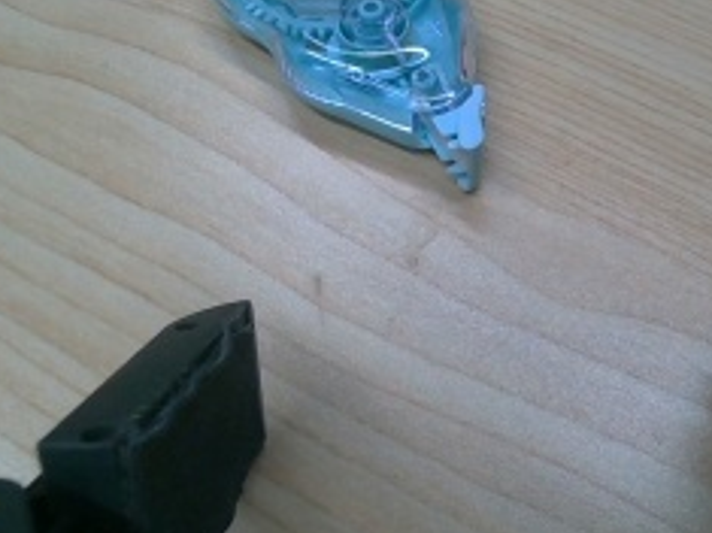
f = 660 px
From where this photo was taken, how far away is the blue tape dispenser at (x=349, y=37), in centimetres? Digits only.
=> 13.7
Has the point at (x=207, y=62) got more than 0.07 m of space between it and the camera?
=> Yep.
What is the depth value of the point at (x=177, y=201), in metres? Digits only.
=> 0.132
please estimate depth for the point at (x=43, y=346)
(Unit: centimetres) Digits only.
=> 11.9
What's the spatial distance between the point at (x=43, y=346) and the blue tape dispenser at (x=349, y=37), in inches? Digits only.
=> 3.2
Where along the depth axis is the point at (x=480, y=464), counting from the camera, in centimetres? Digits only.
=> 9.8
